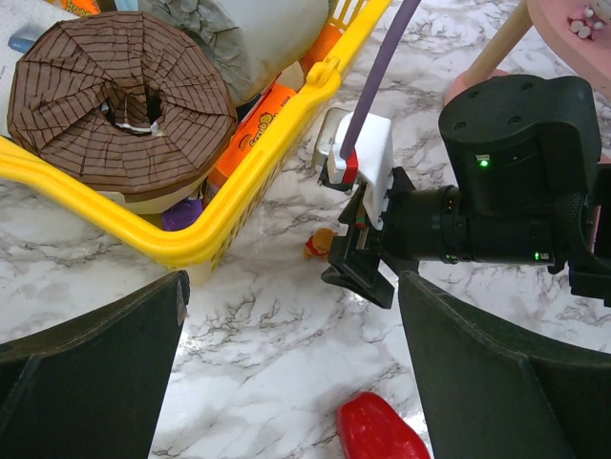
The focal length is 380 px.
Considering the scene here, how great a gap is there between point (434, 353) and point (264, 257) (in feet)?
1.100

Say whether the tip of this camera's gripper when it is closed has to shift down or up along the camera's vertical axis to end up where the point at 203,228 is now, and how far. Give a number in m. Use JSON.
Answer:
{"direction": "up", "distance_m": 0.022}

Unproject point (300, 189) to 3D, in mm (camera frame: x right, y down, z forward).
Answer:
(-10, -56, 473)

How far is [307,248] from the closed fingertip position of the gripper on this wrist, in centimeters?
28.2

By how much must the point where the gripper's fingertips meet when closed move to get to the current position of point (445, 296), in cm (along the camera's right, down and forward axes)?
(4.8, 0.0, -3.6)

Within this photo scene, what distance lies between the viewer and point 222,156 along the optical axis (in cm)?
31.2

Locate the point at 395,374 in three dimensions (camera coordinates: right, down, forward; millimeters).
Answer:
(98, 156, 415)

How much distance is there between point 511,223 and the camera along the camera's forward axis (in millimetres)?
234

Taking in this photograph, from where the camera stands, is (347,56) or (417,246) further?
(417,246)

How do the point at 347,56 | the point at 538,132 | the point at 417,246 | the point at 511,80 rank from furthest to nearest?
the point at 417,246 > the point at 347,56 > the point at 511,80 > the point at 538,132

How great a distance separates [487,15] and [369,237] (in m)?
0.647

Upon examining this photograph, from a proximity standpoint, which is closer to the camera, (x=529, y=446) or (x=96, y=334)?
(x=529, y=446)

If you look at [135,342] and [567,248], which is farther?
[567,248]

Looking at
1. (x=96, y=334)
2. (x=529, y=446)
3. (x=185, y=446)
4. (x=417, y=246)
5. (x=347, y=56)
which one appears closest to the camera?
(x=529, y=446)

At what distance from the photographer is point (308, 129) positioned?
47.9 centimetres

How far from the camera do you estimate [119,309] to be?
0.104 metres

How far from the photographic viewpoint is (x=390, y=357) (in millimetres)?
421

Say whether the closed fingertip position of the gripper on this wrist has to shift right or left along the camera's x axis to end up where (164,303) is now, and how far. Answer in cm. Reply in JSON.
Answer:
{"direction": "left", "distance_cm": 4.3}

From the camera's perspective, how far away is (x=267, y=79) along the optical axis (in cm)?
29.6

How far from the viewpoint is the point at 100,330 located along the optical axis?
8.9 centimetres

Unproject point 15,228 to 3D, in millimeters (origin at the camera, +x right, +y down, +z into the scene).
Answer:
(-306, -6, 387)

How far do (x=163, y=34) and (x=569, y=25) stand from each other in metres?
0.405

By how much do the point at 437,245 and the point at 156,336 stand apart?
208 millimetres

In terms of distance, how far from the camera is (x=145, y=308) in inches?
4.45

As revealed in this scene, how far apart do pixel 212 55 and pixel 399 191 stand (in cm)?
17.5

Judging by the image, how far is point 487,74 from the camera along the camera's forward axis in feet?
1.694

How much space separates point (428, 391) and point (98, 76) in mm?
222
